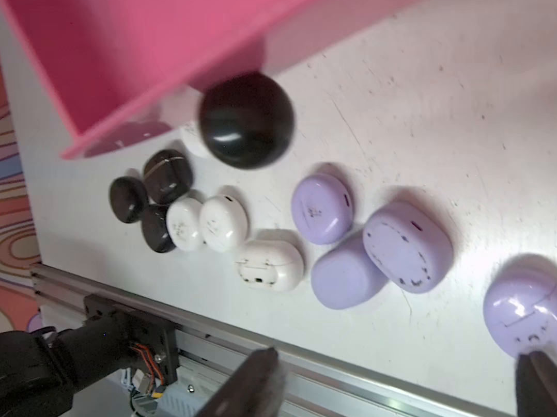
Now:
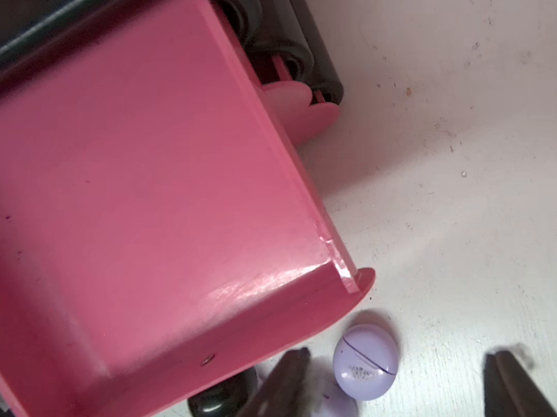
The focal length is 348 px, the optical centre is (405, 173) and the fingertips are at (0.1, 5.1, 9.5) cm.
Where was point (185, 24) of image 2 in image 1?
out of view
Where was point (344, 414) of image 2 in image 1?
[436, 254]
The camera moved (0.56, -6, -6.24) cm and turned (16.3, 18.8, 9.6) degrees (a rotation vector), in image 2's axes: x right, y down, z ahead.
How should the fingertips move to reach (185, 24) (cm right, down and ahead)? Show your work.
Same point in image 1: out of view, so can't triangulate
Depth by eye ≈ 13.3 cm
Right of the camera ≈ -8.4 cm
Down from the camera ≈ -5.3 cm
Offset = (right, down, depth) - fingertips = (-8.4, -5.3, 13.3) - (0.1, 5.1, 9.5) = (-8.5, -10.4, 3.8) cm
Is that point where the fingertips would close? no
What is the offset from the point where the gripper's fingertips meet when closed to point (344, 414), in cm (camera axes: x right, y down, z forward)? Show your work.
Same point in image 1: (436, 254)
Lens distortion: small, but non-square pixels can throw off triangulation
Depth by eye ≈ 25.9 cm
Right of the camera ≈ -4.5 cm
Down from the camera ≈ 16.7 cm
Offset = (right, down, depth) - fingertips = (-4.5, 16.7, 25.9) - (0.1, 5.1, 9.5) = (-4.6, 11.6, 16.4) cm
Is that point where the fingertips would close? no
